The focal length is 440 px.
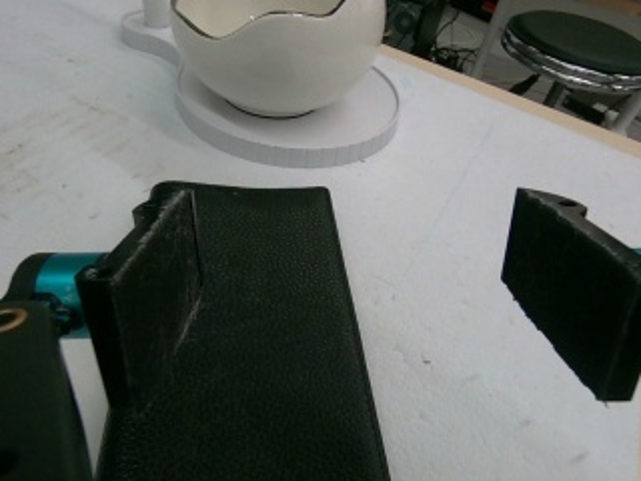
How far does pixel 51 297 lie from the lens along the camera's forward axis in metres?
0.081

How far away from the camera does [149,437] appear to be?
0.476 feet

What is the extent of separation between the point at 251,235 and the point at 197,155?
0.091m

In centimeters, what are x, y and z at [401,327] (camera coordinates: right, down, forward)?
(3.8, 4.1, 20.7)

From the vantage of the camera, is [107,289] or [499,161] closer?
[107,289]

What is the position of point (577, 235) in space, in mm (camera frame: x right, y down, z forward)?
(51, -1, 86)

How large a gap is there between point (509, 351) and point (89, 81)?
33.0 centimetres

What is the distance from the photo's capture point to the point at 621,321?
0.248ft

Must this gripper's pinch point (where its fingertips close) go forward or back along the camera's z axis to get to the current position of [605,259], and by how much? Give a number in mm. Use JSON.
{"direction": "back", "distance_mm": 34}

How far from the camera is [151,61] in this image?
350 mm

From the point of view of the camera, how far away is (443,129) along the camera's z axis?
0.340 metres

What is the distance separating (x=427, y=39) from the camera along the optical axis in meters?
1.785

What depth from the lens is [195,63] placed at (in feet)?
0.841

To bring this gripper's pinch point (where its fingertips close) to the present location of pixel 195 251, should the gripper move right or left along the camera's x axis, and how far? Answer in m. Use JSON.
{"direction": "left", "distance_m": 0.041}

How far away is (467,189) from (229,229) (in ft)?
0.538

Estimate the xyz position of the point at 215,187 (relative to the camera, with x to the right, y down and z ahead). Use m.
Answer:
(-0.057, -0.029, 0.237)

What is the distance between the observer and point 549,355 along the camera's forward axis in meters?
0.207

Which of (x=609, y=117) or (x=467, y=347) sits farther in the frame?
(x=609, y=117)

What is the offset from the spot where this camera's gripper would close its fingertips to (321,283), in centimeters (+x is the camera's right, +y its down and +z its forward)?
(-0.8, 1.3, 8.7)

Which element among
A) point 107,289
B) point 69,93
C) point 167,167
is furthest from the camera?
point 69,93

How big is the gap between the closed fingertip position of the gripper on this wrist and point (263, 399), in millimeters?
75

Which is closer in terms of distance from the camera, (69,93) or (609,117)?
(69,93)

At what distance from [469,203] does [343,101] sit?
0.119 metres

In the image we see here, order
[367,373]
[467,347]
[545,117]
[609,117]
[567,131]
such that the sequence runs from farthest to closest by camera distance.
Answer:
[609,117] > [545,117] > [567,131] > [467,347] > [367,373]

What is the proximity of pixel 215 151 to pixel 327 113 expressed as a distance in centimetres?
8.4

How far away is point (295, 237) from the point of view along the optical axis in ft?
0.712

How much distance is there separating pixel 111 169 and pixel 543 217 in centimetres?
23.7
